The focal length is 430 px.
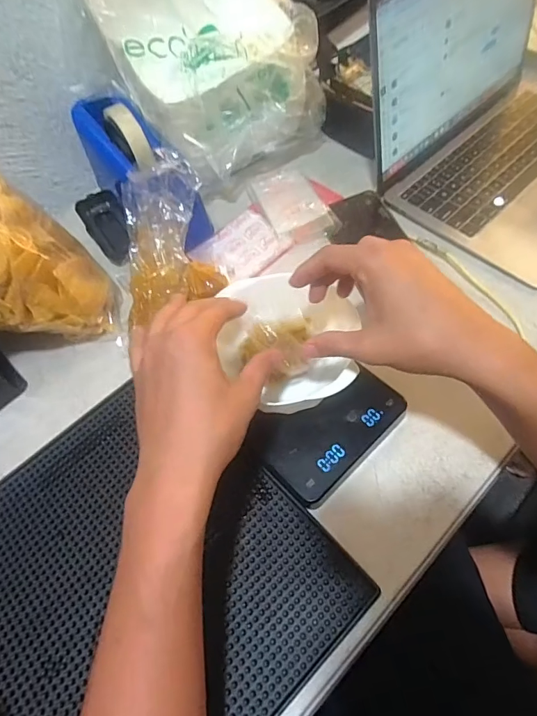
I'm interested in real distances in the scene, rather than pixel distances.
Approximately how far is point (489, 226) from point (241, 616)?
47.1 cm

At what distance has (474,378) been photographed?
264 mm

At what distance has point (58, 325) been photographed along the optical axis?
0.439 metres

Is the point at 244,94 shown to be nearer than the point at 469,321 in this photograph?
No

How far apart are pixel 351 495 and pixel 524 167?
45.2cm

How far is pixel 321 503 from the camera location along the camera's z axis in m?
0.364

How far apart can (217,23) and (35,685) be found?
663 mm

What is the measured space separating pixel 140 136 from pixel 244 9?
19.1cm

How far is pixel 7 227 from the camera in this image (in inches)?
14.97

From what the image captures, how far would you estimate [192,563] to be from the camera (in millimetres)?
241

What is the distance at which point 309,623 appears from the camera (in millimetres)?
321

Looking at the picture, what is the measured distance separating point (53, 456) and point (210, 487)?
9.17 inches

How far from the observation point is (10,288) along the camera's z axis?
385mm

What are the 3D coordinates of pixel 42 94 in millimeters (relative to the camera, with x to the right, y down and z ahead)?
(-269, -312, 521)

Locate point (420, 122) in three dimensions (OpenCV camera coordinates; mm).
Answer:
(182, -281, 516)

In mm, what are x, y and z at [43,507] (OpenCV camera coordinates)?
(-201, 134, 391)

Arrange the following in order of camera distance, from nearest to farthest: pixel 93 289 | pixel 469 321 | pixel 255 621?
pixel 469 321 → pixel 255 621 → pixel 93 289

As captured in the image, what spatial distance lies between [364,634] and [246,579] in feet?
0.311

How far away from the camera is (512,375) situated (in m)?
0.260

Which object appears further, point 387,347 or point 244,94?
point 244,94

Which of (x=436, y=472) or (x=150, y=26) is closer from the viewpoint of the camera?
(x=436, y=472)

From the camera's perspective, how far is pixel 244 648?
317mm

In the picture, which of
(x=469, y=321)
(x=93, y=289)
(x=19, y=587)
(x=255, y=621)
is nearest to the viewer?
(x=469, y=321)
